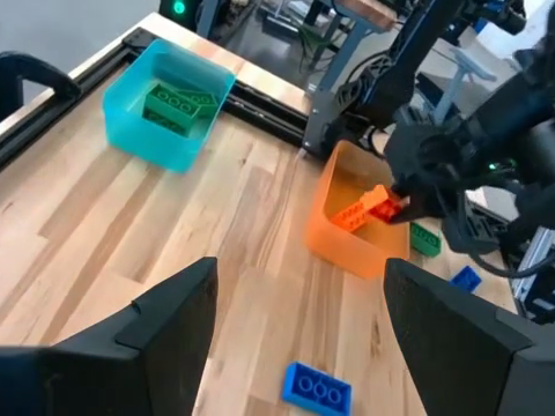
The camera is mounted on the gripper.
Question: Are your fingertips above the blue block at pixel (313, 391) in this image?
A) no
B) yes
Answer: B

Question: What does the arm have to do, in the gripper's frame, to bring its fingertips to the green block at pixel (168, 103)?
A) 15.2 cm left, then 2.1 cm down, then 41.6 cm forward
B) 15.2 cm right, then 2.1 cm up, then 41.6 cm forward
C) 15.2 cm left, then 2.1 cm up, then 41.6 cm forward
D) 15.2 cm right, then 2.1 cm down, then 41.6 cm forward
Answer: C

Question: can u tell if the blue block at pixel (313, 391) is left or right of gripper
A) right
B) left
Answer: A

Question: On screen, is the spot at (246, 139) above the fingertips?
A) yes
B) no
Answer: A

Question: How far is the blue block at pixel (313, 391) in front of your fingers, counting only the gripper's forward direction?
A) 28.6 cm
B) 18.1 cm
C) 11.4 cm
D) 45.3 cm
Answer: B

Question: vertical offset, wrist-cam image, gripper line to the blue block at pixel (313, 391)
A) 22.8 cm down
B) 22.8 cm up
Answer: A

